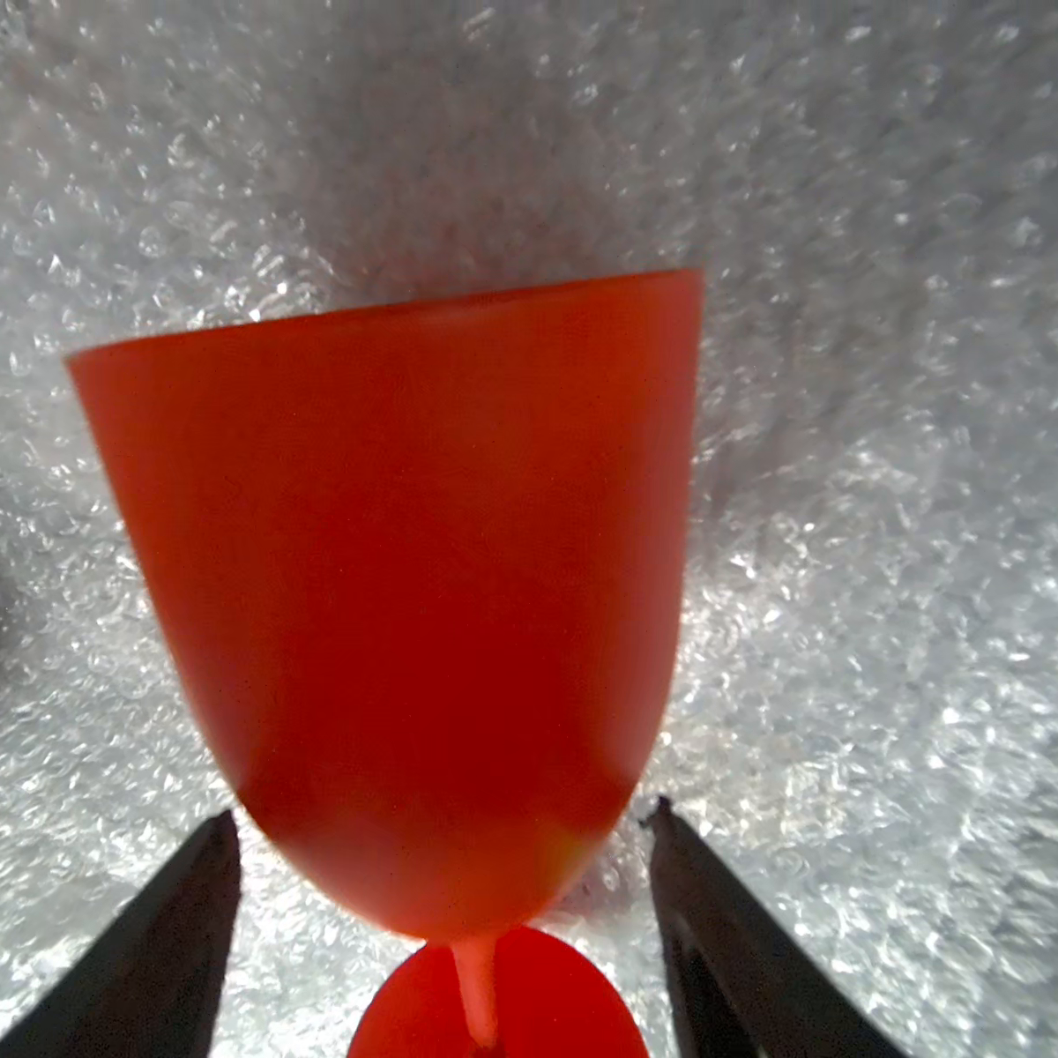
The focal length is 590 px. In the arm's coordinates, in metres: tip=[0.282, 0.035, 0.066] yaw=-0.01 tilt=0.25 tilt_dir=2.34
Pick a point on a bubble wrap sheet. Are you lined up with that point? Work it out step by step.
Bubble wrap sheet: at (990, 747)
Where the gripper would land: (503, 667)
Error right in the picture: about 0.110 m
Error up in the picture: about -0.007 m
Picture right, in the arm's axes = (cos(yaw), sin(yaw)) = (cos(-0.01), sin(-0.01)) = (1.000, -0.010)
Picture up, in the arm's axes = (-sin(yaw), cos(yaw)) = (0.010, 1.000)
Move = error right * picture right + error up * picture up = 0.110 * (1.000, -0.010) + (-0.007) * (0.010, 1.000) = (0.110, -0.008) m
New position = tip + move = (0.282, 0.035) + (0.110, -0.008) = (0.392, 0.027) m
Distance to move = sqrt(0.110^2 + (-0.008)^2) = 0.110 m
Lined up (within 0.02 m)? 0.110 >= 0.02, so no
